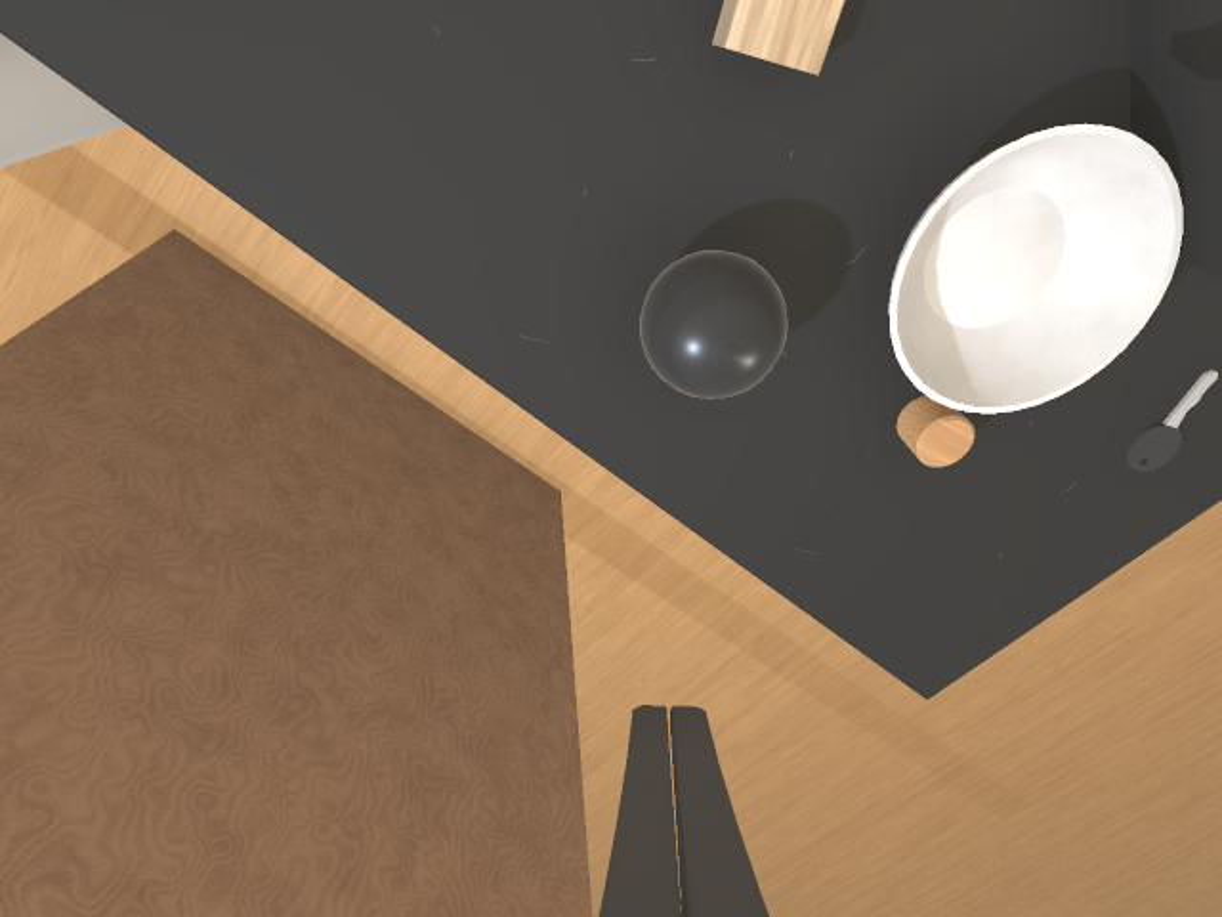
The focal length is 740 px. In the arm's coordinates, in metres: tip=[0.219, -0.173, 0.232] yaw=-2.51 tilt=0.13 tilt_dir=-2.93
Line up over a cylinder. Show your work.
Cylinder: pixel (934, 432)
Where the gripper would land: (584, 297)
Error right in the picture ≈ 0.154 m
Error up in the picture ≈ -0.057 m
Picture right, in the arm's axes = (cos(yaw), sin(yaw)) = (cos(-2.51), sin(-2.51)) = (-0.807, -0.590)
Picture up, in the arm's axes = (-sin(yaw), cos(yaw)) = (0.590, -0.807)
Move = error right × picture right + error up × picture up = 0.154 × (-0.807, -0.590) + (-0.057) × (0.590, -0.807) = (-0.158, -0.045) m
Goal = tip + move = (0.219, -0.173) + (-0.158, -0.045) = (0.061, -0.218) m
Distance to move = √((-0.158)² + (-0.045)²) = 0.164 m
Lined up before the move (within 0.02 m)? 0.164 ≥ 0.02, so no
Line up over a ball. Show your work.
Ball: pixel (713, 323)
Where the gripper would land: (584, 297)
Error right in the picture ≈ 0.041 m
Error up in the picture ≈ 0.008 m (measured in the arm's xy plane; from this camera angle, the point appears below the landing spot)
Picture right, in the arm's axes = (cos(yaw), sin(yaw)) = (cos(-2.51), sin(-2.51)) = (-0.807, -0.590)
Picture up, in the arm's axes = (-sin(yaw), cos(yaw)) = (0.590, -0.807)
Move = error right × picture right + error up × picture up = 0.041 × (-0.807, -0.590) + 0.008 × (0.590, -0.807) = (-0.028, -0.031) m
Goal = tip + move = (0.219, -0.173) + (-0.028, -0.031) = (0.191, -0.204) m
Distance to move = √((-0.028)² + (-0.031)²) = 0.042 m
Lined up before the move (within 0.02 m)? 0.042 ≥ 0.02, so no
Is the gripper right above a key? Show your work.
Key: pixel (1163, 434)
Where the gripper would land: (584, 297)
Error right in the picture ≈ 0.289 m
Error up in the picture ≈ -0.075 m
Picture right, in the arm's axes = (cos(yaw), sin(yaw)) = (cos(-2.51), sin(-2.51)) = (-0.807, -0.590)
Picture up, in the arm's axes = (-sin(yaw), cos(yaw)) = (0.590, -0.807)
Move = error right × picture right + error up × picture up = 0.289 × (-0.807, -0.590) + (-0.075) × (0.590, -0.807) = (-0.277, -0.110) m
Goal = tip + move = (0.219, -0.173) + (-0.277, -0.110) = (-0.058, -0.283) m
Distance to move = √((-0.277)² + (-0.110)²) = 0.298 m
Lined up (within 0.02 m)? 0.298 ≥ 0.02, so no
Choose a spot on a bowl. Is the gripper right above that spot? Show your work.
Bowl: pixel (1035, 268)
Where the gripper would land: (584, 297)
Error right in the picture ≈ 0.191 m
Error up in the picture ≈ 0.011 m
Picture right, in the arm's axes = (cos(yaw), sin(yaw)) = (cos(-2.51), sin(-2.51)) = (-0.807, -0.590)
Picture up, in the arm's axes = (-sin(yaw), cos(yaw)) = (0.590, -0.807)
Move = error right × picture right + error up × picture up = 0.191 × (-0.807, -0.590) + 0.011 × (0.590, -0.807) = (-0.148, -0.122) m
Goal = tip + move = (0.219, -0.173) + (-0.148, -0.122) = (0.071, -0.295) m
Distance to move = √((-0.148)² + (-0.122)²) = 0.192 m
Lined up (within 0.02 m)? 0.192 ≥ 0.02, so no
